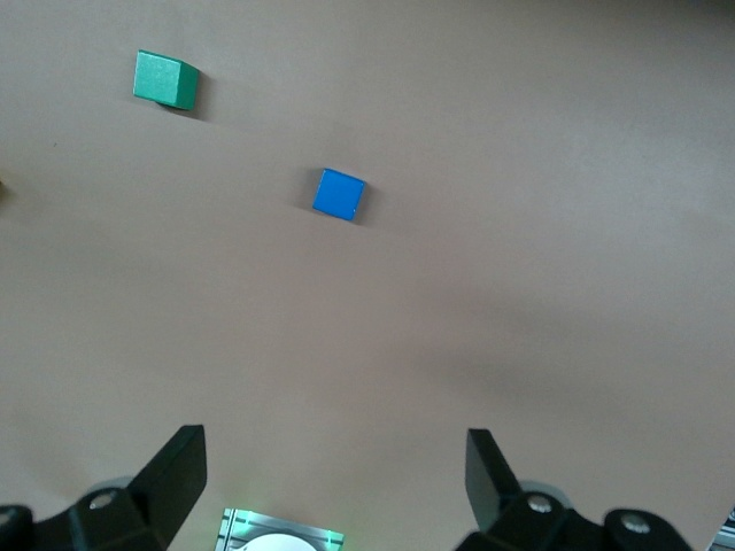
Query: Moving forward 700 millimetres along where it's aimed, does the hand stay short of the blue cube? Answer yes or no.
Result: no
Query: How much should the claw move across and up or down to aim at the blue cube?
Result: left: 22 millimetres; up: 116 millimetres
